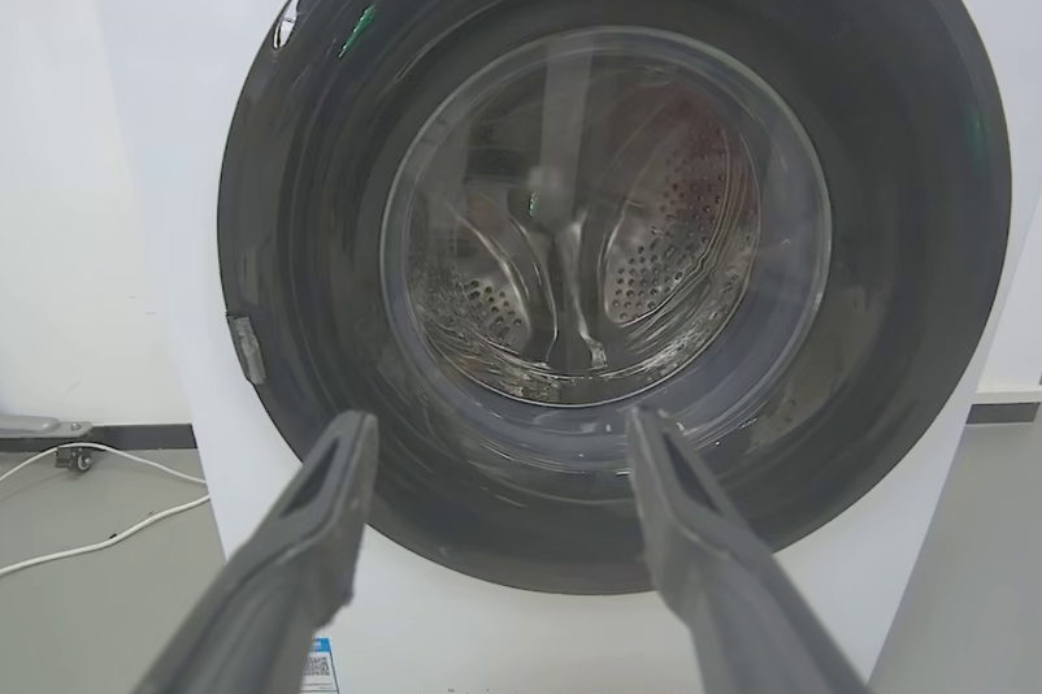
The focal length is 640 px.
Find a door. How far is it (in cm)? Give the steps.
Location: (898, 200)
Edges: (220, 267), (1001, 267)
Span in pixels = 1001 - 220 = 781 px
True span ≈ 49.4 cm
Depth = focal length · true span / span in pixels = 640 · 49.4 / 781 = 40.5 cm
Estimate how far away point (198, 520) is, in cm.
98.7
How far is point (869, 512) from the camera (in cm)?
54.4
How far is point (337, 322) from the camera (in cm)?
43.7
